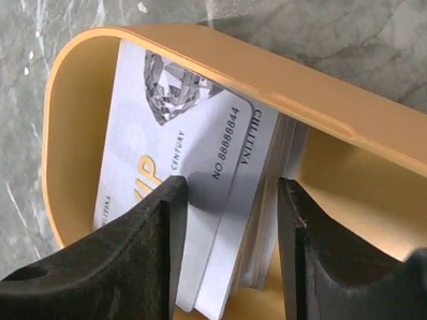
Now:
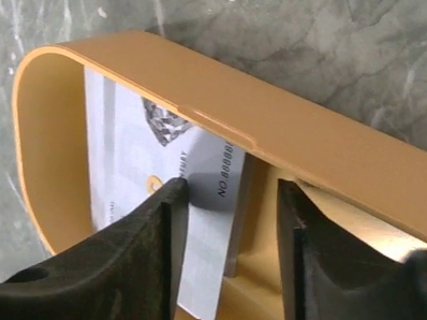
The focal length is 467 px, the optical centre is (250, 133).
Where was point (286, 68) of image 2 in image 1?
[354, 66]
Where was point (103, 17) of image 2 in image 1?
[143, 12]
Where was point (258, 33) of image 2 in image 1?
[324, 29]
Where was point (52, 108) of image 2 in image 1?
[85, 103]
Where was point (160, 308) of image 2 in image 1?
on the gripper
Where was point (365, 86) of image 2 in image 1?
out of view
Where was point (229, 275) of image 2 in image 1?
moved
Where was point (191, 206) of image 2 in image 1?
moved
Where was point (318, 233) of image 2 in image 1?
on the gripper
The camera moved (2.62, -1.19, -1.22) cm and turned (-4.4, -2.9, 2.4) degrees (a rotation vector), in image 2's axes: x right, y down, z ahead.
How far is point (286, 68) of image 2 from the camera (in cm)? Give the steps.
Match in image 1: (354, 66)
Lens distortion: small
Without the rotation = (354, 66) rotated by (4.4, 2.9, -2.4) degrees = (377, 23)
Parallax in x = 377 - 286 = 91 px
Pixels from centre = 377 - 250 = 127 px
Depth = (focal length × move right - pixels from centre × move ahead) / parallax = (467 × 2.62 - 127 × (-1.22)) / 91 = (1223.54 - (-154.94)) / 91 = 1378.48 / 91 = 15.1 cm
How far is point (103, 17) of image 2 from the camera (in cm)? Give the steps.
Match in image 1: (143, 12)
Lens distortion: small
Without the rotation = (143, 12) rotated by (4.4, 2.9, -2.4) degrees = (160, -21)
Parallax in x = 160 - 103 = 57 px
Pixels from centre = 160 - 250 = -90 px
Depth = (focal length × move right - pixels from centre × move ahead) / parallax = (467 × 2.62 - (-90) × (-1.22)) / 57 = (1223.54 - 109.8) / 57 = 1113.74 / 57 = 19.5 cm
